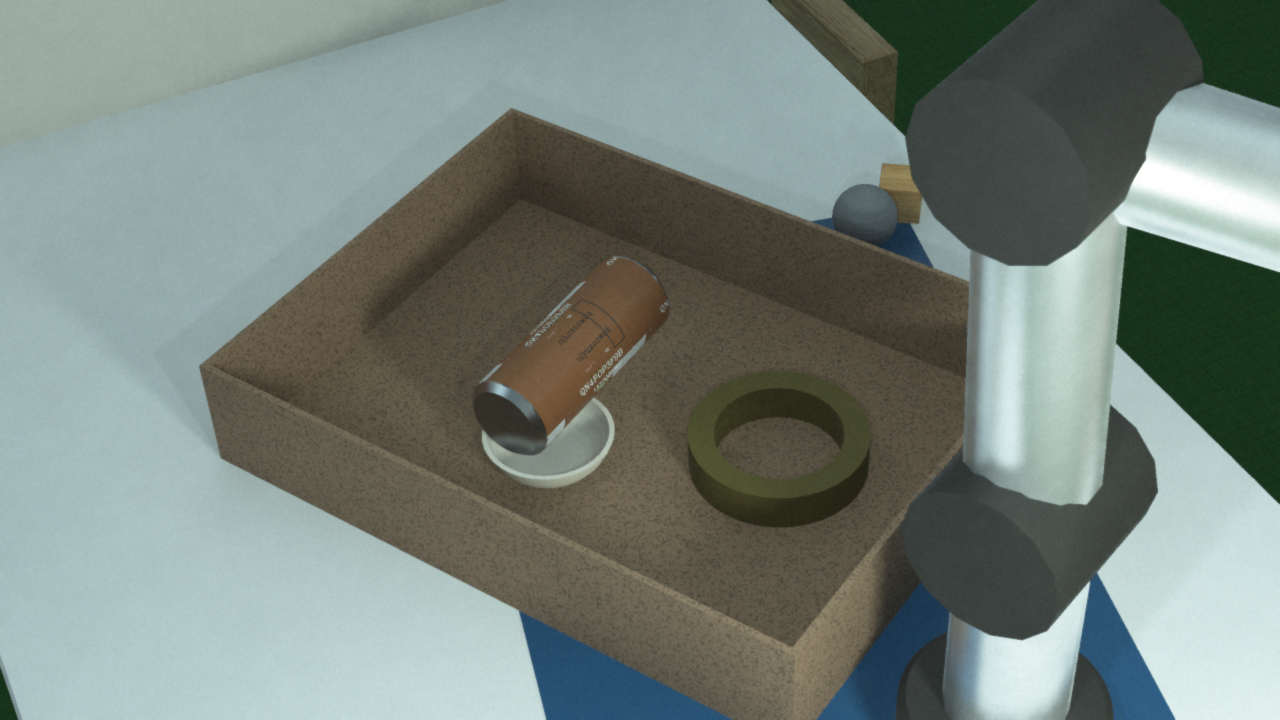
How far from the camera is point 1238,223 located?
820 mm

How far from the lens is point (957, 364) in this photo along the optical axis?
50.20 inches

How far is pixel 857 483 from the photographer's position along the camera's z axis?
3.935ft

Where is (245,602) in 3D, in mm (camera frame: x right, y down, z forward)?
(-221, 136, 1167)

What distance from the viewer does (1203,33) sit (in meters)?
3.075

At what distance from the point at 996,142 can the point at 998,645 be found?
292 millimetres

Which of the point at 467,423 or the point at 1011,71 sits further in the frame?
the point at 467,423

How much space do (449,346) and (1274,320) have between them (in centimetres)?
157.3

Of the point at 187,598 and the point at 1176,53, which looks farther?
the point at 187,598

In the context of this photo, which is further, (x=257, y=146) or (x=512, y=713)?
(x=257, y=146)

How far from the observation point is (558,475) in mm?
1192

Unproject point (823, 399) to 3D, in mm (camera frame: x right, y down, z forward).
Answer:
(108, 23, 1233)

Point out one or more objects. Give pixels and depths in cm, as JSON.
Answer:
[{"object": "can", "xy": [570, 356], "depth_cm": 119.5}]

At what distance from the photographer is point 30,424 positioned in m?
1.281

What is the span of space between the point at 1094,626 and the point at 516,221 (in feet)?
1.613

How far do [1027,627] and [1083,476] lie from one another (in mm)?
76

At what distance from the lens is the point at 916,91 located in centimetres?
299.1

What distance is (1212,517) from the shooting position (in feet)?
3.903
